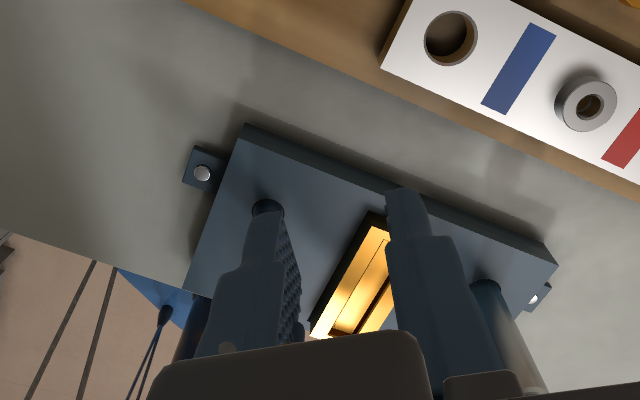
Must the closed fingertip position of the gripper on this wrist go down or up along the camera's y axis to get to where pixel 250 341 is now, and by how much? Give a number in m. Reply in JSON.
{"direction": "down", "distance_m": 0.018}

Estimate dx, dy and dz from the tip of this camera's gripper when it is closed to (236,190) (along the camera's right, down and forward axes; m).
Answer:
(-0.052, -0.017, 0.108)

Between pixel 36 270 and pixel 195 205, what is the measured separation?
4.209 ft

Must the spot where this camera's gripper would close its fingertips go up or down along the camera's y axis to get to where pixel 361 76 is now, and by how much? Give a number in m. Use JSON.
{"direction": "up", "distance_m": 0.073}

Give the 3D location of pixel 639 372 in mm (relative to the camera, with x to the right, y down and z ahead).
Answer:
(237, 128, 361)

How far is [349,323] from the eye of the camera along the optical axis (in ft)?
0.990

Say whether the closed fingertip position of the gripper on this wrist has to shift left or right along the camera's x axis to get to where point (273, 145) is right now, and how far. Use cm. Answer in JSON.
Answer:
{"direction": "left", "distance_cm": 3.2}

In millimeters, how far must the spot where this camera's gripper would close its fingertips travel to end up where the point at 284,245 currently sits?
20

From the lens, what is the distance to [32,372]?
1.544 metres

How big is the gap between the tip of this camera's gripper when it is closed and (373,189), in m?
0.114

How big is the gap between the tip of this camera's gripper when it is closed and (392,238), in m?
0.033

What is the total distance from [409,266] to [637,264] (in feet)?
0.898

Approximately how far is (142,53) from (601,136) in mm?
236

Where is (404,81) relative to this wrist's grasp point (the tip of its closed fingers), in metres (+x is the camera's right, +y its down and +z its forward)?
(0.035, -0.071, 0.084)

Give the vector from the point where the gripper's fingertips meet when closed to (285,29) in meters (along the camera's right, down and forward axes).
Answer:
(-0.023, -0.093, 0.073)

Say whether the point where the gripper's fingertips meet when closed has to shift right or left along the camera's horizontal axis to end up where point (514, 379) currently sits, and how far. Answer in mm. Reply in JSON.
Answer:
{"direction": "right", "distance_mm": 25}

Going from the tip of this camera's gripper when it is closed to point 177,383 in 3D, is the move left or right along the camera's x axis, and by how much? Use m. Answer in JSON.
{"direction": "left", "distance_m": 0.022}

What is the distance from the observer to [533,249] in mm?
292

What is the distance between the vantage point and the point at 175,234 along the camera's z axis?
309 millimetres

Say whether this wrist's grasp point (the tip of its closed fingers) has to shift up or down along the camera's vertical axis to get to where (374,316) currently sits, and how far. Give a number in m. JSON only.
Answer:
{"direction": "down", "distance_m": 0.057}
